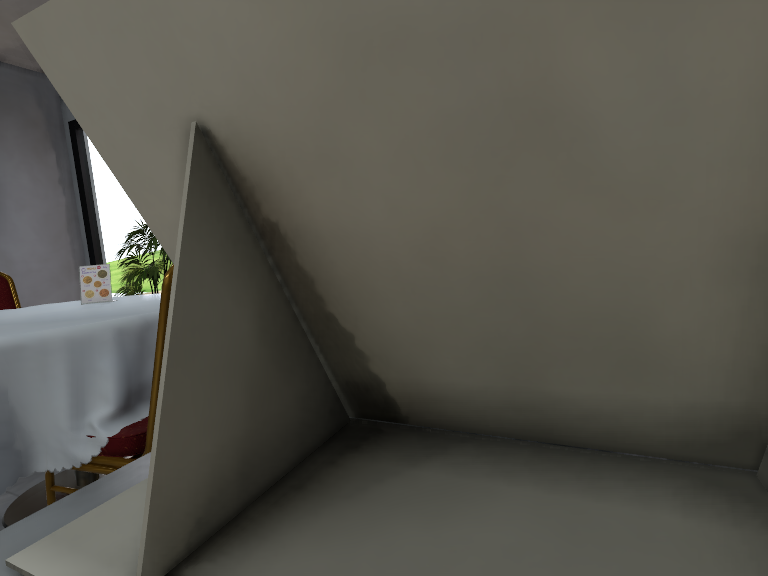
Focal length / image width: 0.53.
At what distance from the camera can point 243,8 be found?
0.544ft

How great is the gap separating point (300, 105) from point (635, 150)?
0.442 ft

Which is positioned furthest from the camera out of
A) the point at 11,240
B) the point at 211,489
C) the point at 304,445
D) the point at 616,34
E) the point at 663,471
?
the point at 11,240

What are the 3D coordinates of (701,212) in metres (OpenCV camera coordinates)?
(0.118, -0.028, 0.156)

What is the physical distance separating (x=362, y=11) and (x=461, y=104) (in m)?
0.049

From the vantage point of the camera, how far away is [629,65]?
136 mm

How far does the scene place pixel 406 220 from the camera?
0.662 ft

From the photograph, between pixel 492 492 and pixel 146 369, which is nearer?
pixel 492 492

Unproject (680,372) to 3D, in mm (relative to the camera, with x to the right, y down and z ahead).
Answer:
(144, 41, 203)

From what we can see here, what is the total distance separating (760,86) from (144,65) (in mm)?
243

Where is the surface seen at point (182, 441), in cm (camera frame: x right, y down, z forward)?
(-9.3, 7.1, 19.4)

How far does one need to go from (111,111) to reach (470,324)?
0.733 ft

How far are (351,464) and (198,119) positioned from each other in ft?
0.707

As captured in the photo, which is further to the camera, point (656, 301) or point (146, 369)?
point (146, 369)

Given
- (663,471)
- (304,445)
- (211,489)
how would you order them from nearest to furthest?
(211,489), (663,471), (304,445)

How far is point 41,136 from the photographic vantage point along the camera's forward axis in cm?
401.8

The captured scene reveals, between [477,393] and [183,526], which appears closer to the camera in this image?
[183,526]

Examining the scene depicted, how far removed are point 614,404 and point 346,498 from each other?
156 mm

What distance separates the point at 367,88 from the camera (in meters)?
0.169

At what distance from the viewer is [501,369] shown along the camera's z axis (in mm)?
243

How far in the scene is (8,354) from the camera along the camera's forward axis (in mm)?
1141

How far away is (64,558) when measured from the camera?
0.200m

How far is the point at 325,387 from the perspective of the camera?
11.81 inches
